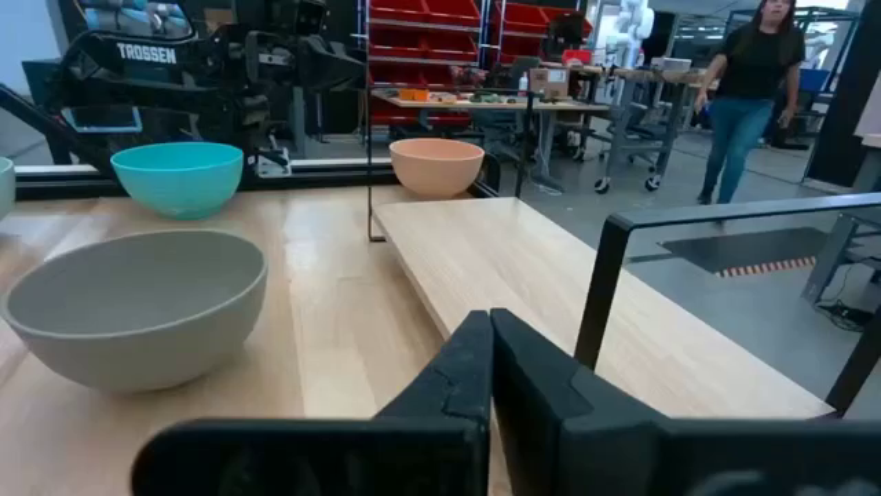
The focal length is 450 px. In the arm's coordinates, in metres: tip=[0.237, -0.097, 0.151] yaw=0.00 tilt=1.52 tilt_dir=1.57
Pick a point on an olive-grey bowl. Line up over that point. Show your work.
Olive-grey bowl: pixel (132, 312)
Going straight down, the gripper lands: below the image
Gap right in the image ≈ -0.241 m
Gap up in the image ≈ 0.198 m
Image right, in the arm's axes = (cos(yaw), sin(yaw)) = (cos(0.00), sin(0.00)) = (1.000, 0.000)
Image up, in the arm's axes = (-sin(yaw), cos(yaw)) = (0.000, 1.000)
Move = gap right × image right + gap up × image up = -0.241 × (1.000, 0.000) + 0.198 × (0.000, 1.000) = (-0.241, 0.198) m
Target = tip + move = (0.237, -0.097) + (-0.241, 0.198) = (-0.004, 0.101) m
Length of the move = √((-0.241)² + 0.198²) = 0.312 m
Already lined up (within 0.02 m)? 0.312 ≥ 0.02, so no
